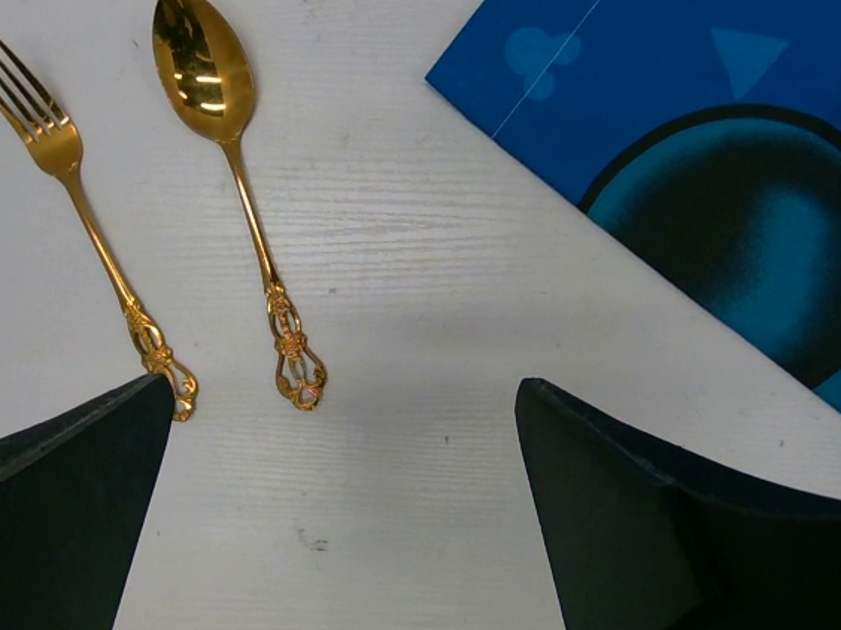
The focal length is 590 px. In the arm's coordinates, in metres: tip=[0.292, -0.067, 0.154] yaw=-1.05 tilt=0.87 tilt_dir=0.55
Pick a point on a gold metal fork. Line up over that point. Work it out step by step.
Gold metal fork: at (78, 197)
Spot straight below the gripper: (363, 352)
Gap right in the picture ~ -0.144 m
Gap up in the picture ~ 0.077 m
Picture right, in the arm's axes = (cos(yaw), sin(yaw)) = (cos(-1.05), sin(-1.05)) = (0.498, -0.867)
Picture up, in the arm's axes = (-sin(yaw), cos(yaw)) = (0.867, 0.498)
Move = gap right * picture right + gap up * picture up = -0.144 * (0.498, -0.867) + 0.077 * (0.867, 0.498) = (-0.005, 0.163) m
Goal = tip + move = (0.292, -0.067) + (-0.005, 0.163) = (0.287, 0.096) m
Length of the move = sqrt((-0.005)**2 + 0.163**2) = 0.163 m
Lined up to begin with (within 0.02 m)? 0.163 >= 0.02, so no
